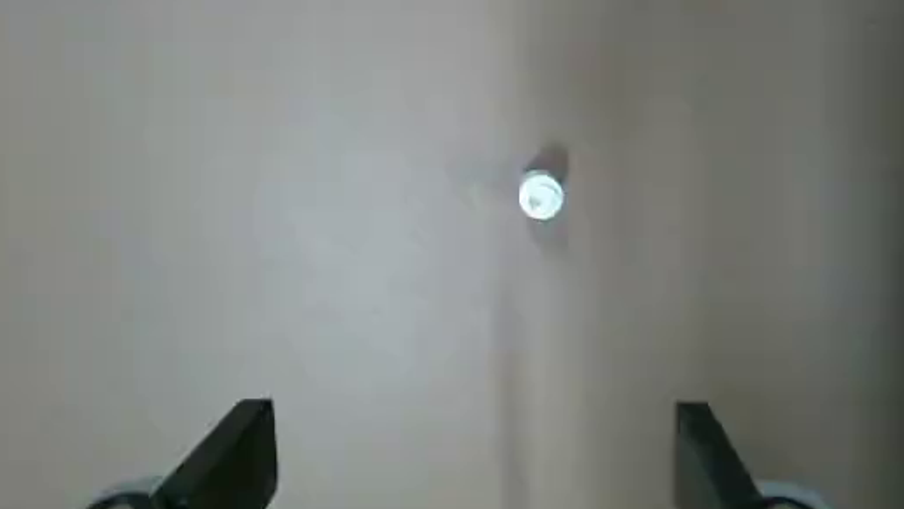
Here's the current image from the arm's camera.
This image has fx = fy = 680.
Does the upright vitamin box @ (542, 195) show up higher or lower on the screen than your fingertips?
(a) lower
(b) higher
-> b
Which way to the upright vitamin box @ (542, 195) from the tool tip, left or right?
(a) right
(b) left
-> a
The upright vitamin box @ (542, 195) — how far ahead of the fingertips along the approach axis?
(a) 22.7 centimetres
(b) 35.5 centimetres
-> b
